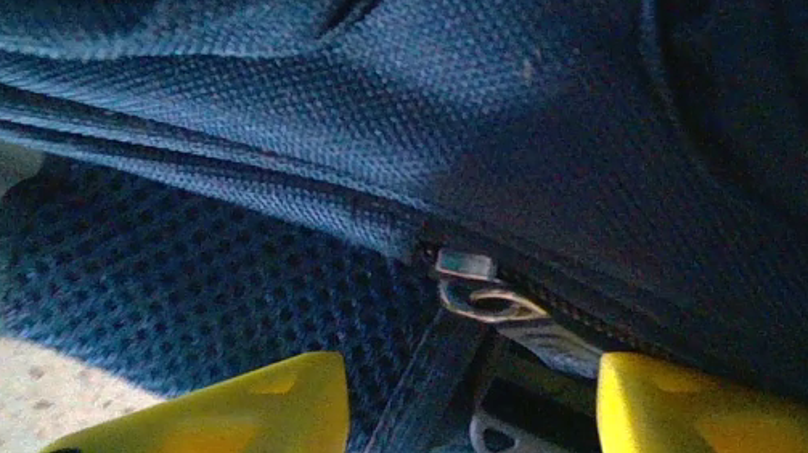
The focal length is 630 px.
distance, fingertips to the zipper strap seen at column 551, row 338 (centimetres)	1.8
